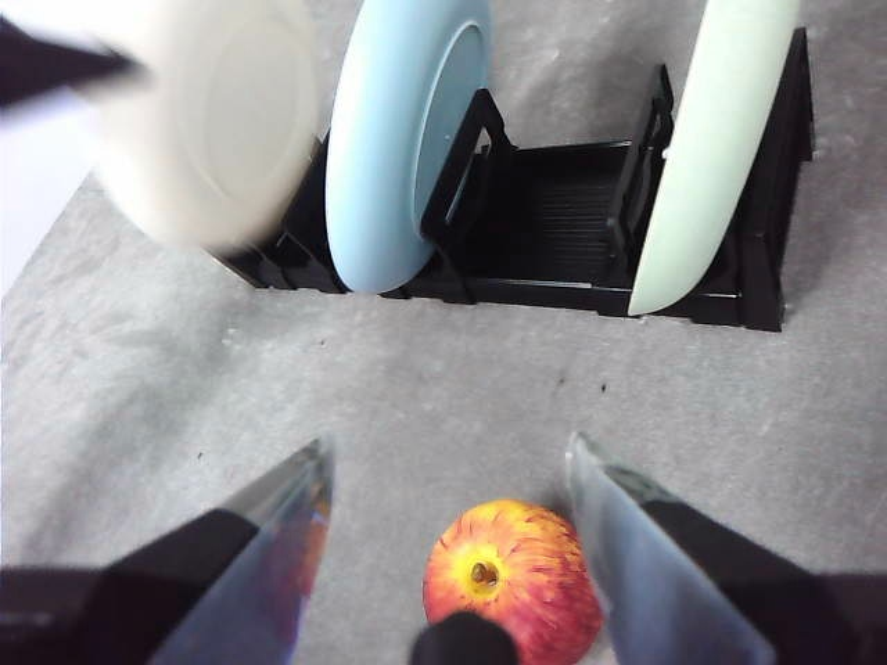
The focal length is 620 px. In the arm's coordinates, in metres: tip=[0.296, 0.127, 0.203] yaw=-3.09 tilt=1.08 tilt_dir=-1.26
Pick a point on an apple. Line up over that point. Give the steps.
Apple: at (509, 571)
Where the gripper would land: (641, 632)
Error right in the image ≈ -0.036 m
Error up in the image ≈ 0.014 m
Image right, in the arm's axes = (cos(yaw), sin(yaw)) = (cos(-3.09), sin(-3.09)) = (-0.999, -0.052)
Image up, in the arm's axes = (-sin(yaw), cos(yaw)) = (0.052, -0.999)
Move = error right × image right + error up × image up = -0.036 × (-0.999, -0.052) + 0.014 × (0.052, -0.999) = (0.037, -0.012) m
New position = tip + move = (0.296, 0.127) + (0.037, -0.012) = (0.333, 0.115) m
Length of the move = √(0.037² + (-0.012)²) = 0.039 m
Lined up before the move (within 0.02 m)? 0.039 ≥ 0.02, so no
